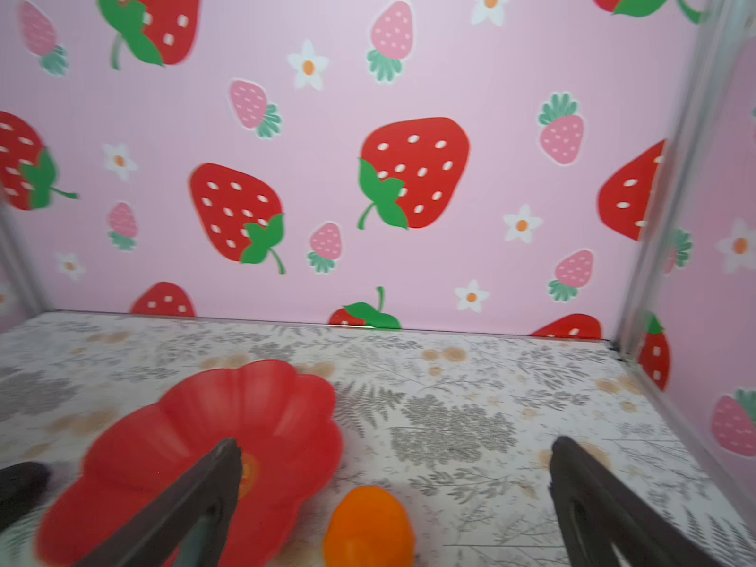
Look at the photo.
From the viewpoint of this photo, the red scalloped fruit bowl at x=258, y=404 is 41.4 centimeters away.
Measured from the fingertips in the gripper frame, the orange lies 1.7 centimeters left, 18.2 centimeters down and 6.9 centimeters forward.
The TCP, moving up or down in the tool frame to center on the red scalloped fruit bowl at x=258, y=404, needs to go 24.0 centimeters down.
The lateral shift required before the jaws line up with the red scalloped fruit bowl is 17.7 centimeters left.
